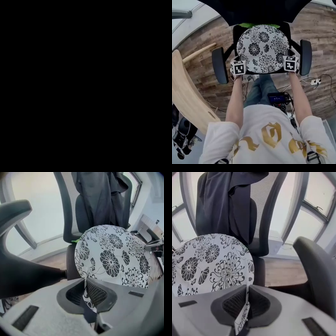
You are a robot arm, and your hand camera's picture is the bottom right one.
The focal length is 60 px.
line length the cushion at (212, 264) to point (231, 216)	20.2 centimetres.
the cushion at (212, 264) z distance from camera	14.4 centimetres.
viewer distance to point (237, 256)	14.7 centimetres.
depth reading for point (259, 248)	28.4 centimetres.
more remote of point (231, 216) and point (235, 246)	Point (231, 216).
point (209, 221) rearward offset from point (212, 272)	7.8 centimetres.
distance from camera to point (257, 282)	22.2 centimetres.
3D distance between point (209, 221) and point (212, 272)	25.5 centimetres.
